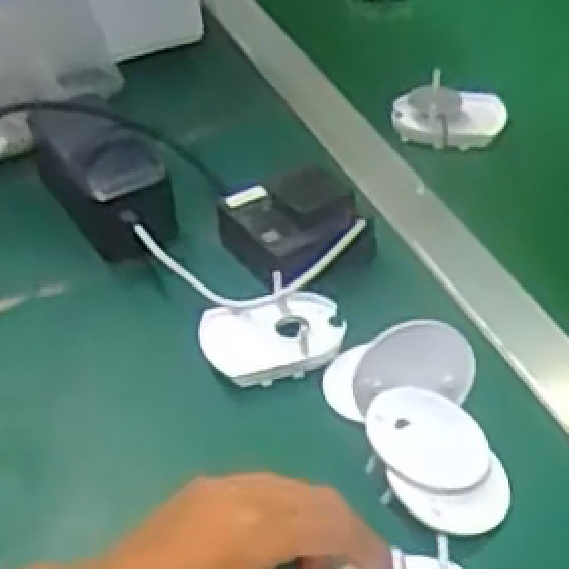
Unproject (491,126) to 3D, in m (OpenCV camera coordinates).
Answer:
(0.142, -0.108, 0.804)

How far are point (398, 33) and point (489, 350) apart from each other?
43.2 centimetres

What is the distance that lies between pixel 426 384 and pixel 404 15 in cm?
48.4

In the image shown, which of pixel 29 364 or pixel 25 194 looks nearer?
pixel 29 364

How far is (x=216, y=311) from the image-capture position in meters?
0.662

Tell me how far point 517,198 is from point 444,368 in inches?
10.65

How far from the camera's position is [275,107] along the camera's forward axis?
0.884 meters

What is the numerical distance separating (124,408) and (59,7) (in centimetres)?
31.7

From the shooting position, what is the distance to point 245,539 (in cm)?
46.2

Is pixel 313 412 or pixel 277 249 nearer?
pixel 313 412

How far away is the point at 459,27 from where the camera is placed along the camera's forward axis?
0.944 metres

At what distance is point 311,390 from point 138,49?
35.3 cm

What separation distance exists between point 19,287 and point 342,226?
0.647ft

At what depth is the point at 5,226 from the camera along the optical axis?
75.6cm

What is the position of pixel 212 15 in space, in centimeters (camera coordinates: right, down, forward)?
(-6.0, -22.6, 99.0)

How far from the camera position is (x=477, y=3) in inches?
37.81

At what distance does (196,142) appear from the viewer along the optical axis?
2.787ft

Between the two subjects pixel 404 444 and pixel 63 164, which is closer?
pixel 404 444

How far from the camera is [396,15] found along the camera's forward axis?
0.986 m

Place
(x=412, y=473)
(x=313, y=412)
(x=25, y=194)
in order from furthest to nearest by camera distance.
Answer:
1. (x=25, y=194)
2. (x=313, y=412)
3. (x=412, y=473)

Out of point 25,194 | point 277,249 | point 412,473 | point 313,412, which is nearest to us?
point 412,473

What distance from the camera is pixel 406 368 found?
0.585 metres

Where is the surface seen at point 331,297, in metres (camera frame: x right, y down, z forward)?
(0.027, 0.008, 0.667)
